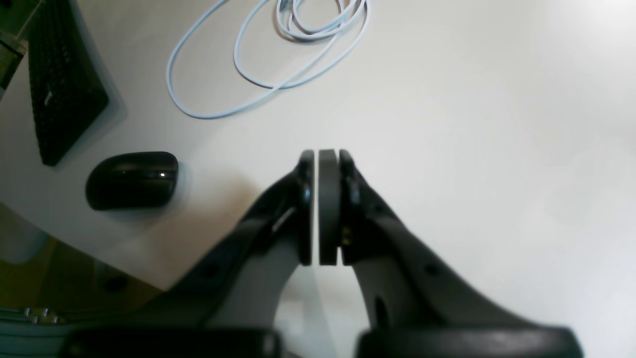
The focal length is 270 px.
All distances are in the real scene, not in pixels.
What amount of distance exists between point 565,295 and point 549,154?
0.296 ft

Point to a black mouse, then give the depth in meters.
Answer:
(131,179), 0.265 meters

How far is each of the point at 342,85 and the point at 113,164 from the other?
24.5 centimetres

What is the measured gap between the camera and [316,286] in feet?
0.676

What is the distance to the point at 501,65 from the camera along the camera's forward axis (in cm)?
21.6

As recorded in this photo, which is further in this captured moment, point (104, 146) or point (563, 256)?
point (104, 146)

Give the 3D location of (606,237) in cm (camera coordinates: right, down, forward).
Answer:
(17.0, 3.3, 15.9)

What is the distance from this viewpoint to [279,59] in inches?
11.62

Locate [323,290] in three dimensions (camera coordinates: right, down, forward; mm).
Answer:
(0, 82, 203)

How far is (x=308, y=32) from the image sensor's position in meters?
0.295

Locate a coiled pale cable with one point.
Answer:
[302,37]

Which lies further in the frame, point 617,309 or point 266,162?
point 266,162

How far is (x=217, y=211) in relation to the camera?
0.254 m

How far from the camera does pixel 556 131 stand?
186 millimetres

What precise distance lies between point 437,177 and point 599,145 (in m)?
0.102

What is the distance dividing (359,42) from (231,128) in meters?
0.157

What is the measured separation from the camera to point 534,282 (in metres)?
0.164

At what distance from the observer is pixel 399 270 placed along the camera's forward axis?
64 mm

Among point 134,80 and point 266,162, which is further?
point 134,80
